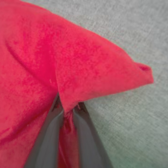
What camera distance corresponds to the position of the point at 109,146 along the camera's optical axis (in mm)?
97

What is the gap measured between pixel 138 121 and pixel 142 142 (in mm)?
15

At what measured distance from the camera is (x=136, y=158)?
0.308 ft

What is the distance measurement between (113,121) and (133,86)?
3.1cm

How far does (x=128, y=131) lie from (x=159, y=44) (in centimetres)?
7.1

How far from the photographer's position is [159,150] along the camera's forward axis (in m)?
0.09

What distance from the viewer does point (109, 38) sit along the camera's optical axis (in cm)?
10.2

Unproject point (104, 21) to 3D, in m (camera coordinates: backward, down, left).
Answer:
(-0.104, -0.055, -0.017)

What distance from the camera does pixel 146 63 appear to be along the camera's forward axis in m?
0.10

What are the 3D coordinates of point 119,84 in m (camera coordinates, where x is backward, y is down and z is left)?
(-0.088, 0.001, -0.025)

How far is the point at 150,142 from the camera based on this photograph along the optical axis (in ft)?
0.30

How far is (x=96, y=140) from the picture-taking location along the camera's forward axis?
0.06 metres

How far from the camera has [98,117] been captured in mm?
99

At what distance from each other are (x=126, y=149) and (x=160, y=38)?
89mm

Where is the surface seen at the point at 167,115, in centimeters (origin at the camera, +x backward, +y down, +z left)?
(-9.2, 2.3, -5.9)

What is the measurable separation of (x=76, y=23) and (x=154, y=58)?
0.07 meters

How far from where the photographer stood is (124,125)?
96mm

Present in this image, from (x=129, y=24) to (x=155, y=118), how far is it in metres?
0.08
